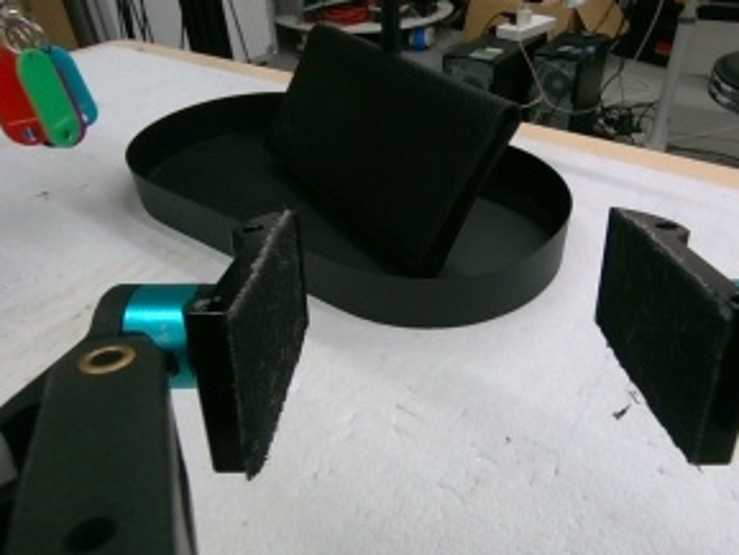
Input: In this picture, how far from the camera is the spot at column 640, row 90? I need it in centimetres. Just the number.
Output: 217.8
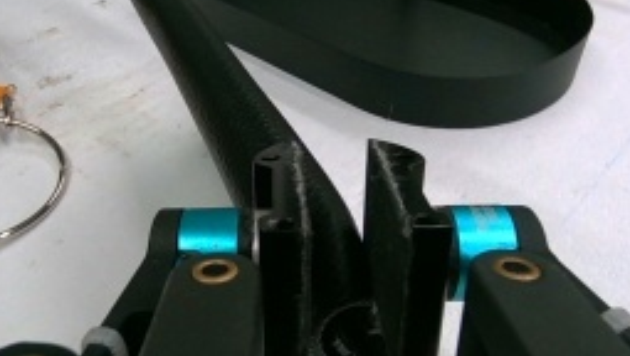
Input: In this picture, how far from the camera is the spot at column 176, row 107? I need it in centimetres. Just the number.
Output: 30.6
